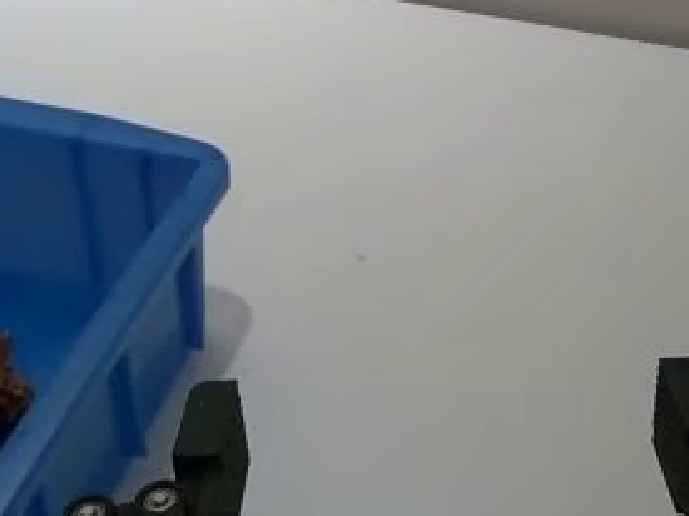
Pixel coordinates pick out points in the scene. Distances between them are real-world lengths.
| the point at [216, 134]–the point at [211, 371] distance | 13.8 cm |
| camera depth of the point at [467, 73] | 49.1 cm |
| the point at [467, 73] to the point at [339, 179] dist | 10.6 cm |
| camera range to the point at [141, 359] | 30.7 cm |
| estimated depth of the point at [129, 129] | 32.8 cm |
